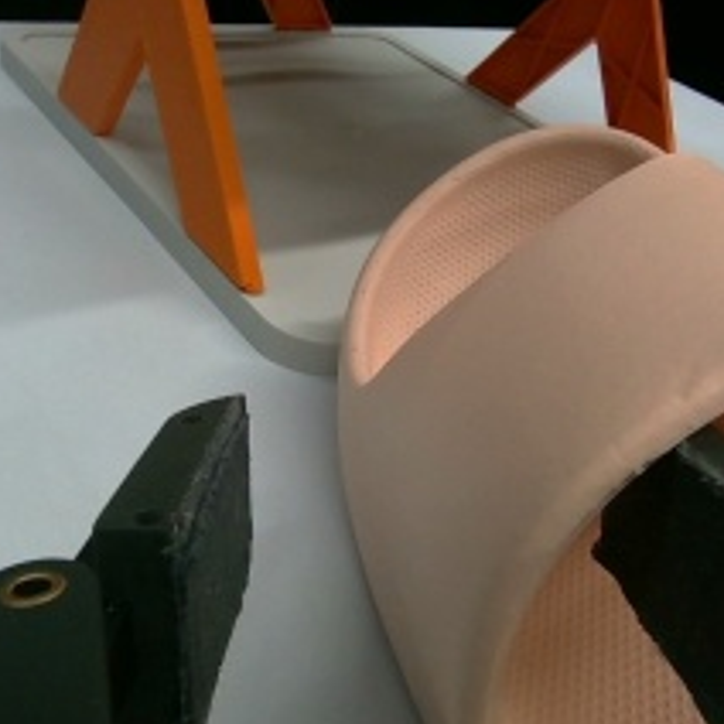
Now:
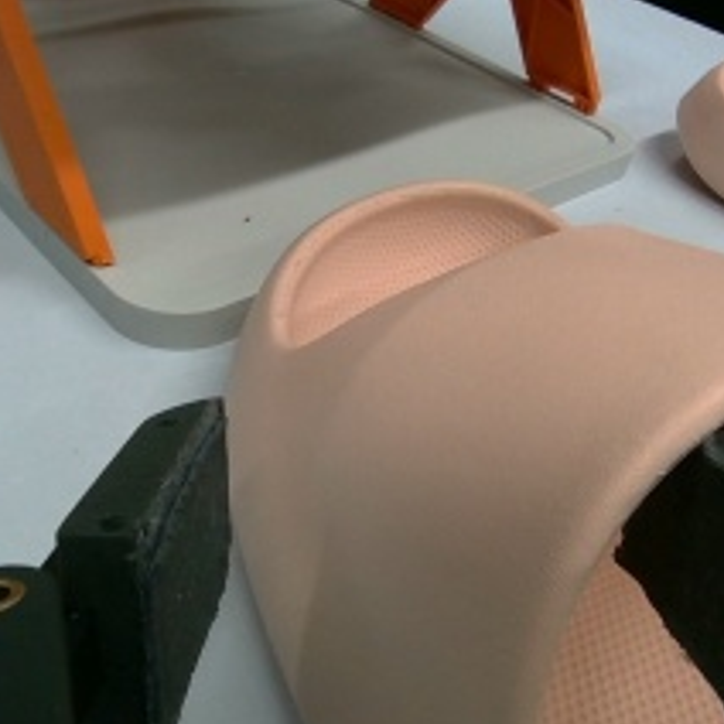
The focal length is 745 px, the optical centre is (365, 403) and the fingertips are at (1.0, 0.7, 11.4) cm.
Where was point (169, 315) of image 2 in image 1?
[309, 343]
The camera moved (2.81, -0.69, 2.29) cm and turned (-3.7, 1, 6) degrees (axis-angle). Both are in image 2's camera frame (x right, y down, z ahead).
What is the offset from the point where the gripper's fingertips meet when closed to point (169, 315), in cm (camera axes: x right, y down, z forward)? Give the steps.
Same point in image 1: (309, 343)
Lens distortion: small
Without the rotation = (309, 343) rotated by (3.7, -1, -6) degrees = (287, 301)
Parallax in x = 287 - 169 = 118 px
Pixels from centre = 287 - 365 = -78 px
Depth = (focal length · move right - pixels from centre · move ahead) / parallax = (745 · 2.81 - (-78) · 2.29) / 118 = (2093.45 - (-178.62)) / 118 = 2272.07 / 118 = 19.3 cm
Right of the camera = (x - centre x) · depth / focal length = (169 - 365) · 19.3 / 745 = -5.1 cm
Down from the camera = (y - centre y) · depth / focal length = (315 - 403) · 19.3 / 745 = -2.3 cm
From the fingertips = (right, down, depth) - fingertips = (-5.1, -2.3, 19.3) - (1.0, 0.7, 11.4) = (-6.1, -3.0, 7.9) cm
Would closing now pinch that exact spot? no
